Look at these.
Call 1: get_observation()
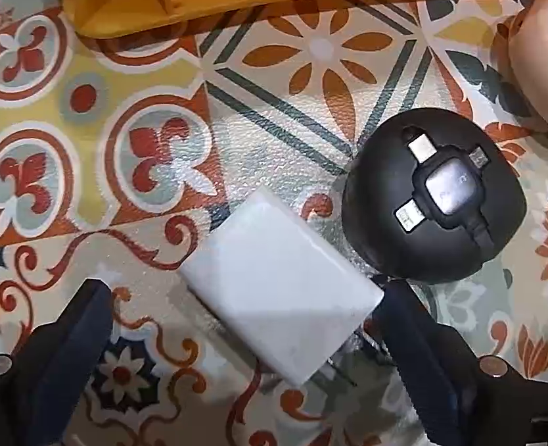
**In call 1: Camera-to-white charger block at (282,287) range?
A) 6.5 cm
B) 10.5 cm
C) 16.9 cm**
B

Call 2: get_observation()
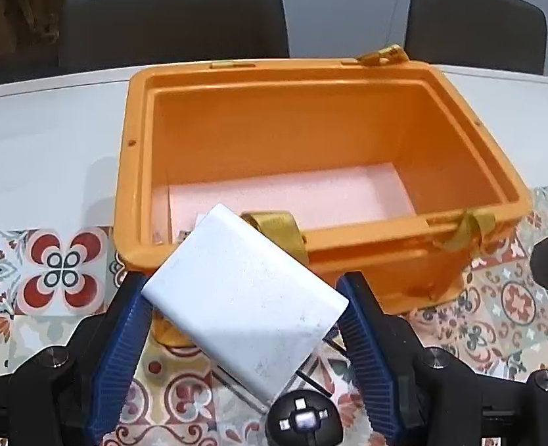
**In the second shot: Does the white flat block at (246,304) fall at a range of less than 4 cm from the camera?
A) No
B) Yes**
A

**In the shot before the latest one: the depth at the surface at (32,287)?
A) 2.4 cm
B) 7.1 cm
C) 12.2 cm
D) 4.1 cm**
C

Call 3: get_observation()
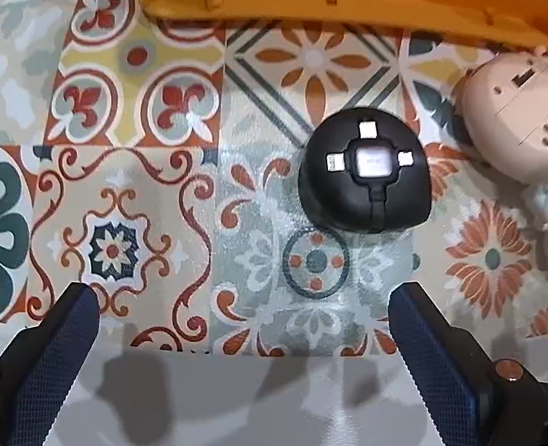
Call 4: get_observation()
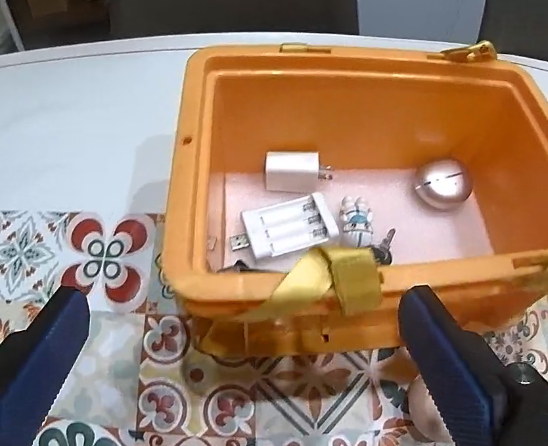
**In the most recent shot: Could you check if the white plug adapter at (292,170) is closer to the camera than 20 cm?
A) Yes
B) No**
B

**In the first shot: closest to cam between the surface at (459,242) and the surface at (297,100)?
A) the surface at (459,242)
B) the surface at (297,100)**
A

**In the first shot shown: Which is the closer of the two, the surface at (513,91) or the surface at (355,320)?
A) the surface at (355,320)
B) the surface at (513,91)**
A

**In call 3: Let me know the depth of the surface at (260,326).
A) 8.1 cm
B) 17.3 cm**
B

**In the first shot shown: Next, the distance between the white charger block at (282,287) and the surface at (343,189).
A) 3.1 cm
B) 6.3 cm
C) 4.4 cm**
C

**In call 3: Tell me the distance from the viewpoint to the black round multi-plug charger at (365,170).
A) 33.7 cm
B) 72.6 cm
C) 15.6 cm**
C

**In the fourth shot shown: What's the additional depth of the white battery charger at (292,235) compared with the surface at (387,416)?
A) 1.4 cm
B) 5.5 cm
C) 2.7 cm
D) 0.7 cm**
B

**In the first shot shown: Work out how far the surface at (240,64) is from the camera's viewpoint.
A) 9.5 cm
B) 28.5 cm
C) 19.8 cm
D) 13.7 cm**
D

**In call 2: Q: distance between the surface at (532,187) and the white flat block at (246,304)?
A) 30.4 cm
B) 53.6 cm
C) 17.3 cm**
B

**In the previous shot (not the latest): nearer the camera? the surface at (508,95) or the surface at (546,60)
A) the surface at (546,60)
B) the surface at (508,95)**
B

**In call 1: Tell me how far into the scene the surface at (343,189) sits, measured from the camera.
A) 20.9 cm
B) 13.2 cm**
B

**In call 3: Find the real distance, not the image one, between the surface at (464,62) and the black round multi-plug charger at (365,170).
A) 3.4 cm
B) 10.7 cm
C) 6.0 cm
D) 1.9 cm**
B

